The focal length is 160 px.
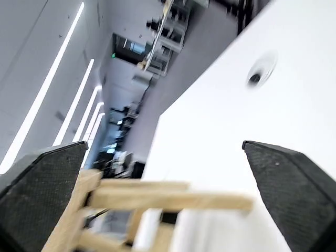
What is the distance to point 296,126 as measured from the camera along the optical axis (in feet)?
0.680

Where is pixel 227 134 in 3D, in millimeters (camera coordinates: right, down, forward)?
(127, -5, 332)

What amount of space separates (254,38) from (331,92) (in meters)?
0.217

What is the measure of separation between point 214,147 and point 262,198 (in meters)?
0.284

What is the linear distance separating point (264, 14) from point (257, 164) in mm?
382

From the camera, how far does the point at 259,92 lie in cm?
28.2

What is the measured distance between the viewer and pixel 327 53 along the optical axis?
0.191 meters

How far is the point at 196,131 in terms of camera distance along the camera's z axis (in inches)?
18.38

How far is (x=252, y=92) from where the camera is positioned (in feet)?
0.982

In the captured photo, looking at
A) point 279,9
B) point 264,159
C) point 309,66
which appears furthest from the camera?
point 279,9

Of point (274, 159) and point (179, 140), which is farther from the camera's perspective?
point (179, 140)

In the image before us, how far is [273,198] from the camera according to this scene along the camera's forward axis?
0.071m

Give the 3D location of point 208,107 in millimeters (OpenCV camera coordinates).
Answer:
(117, -79, 438)

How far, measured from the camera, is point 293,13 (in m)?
0.251

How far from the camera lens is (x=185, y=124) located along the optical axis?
0.565 metres

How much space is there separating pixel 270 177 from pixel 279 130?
0.638ft

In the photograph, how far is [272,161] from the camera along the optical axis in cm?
7.2

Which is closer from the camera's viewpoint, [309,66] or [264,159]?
[264,159]

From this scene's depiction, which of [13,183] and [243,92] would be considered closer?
[13,183]

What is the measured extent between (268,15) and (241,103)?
17.5cm

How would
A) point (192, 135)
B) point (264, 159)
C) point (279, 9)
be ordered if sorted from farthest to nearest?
point (192, 135) → point (279, 9) → point (264, 159)

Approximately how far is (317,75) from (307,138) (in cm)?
8.1

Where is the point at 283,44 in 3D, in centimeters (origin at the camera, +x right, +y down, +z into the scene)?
(19.1, -15.0, 25.8)
